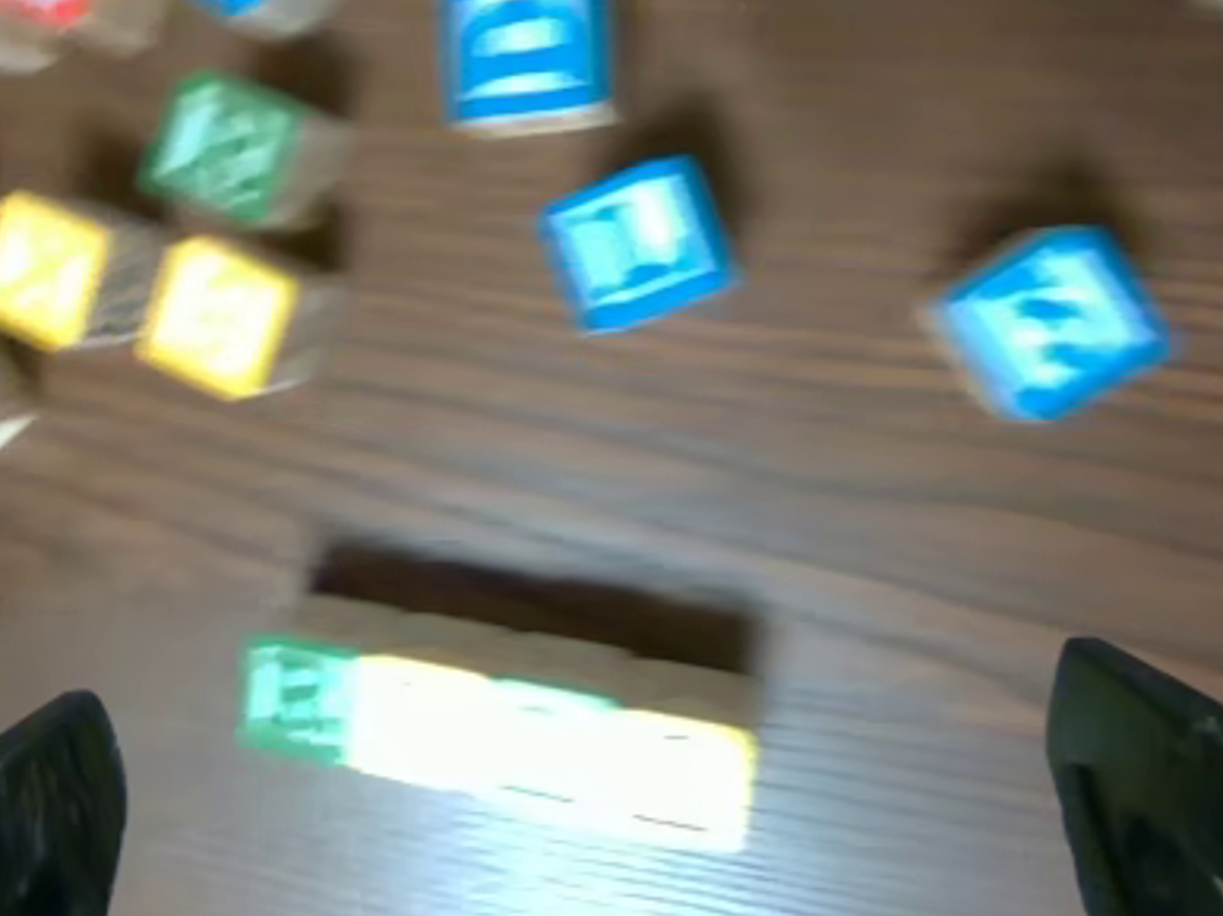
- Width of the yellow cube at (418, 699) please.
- I'd say 0.031 m.
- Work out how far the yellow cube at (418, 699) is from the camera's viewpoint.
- Around 0.241 m.
